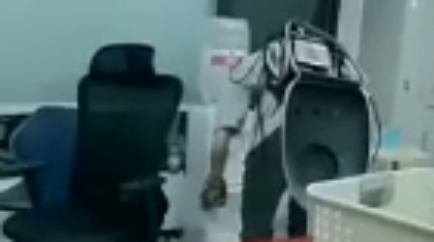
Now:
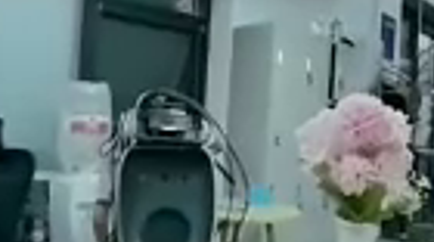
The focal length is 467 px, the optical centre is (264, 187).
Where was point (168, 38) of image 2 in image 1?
out of view
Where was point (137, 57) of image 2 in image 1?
out of view
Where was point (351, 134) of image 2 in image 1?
out of view
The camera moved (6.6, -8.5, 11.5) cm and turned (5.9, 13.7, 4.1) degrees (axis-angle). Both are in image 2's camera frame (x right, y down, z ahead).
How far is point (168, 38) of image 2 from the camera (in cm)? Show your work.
In image 1: out of view, so can't triangulate
Estimated depth: about 315.5 cm
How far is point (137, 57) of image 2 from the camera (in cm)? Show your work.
In image 1: out of view, so can't triangulate
Estimated depth: about 300.6 cm
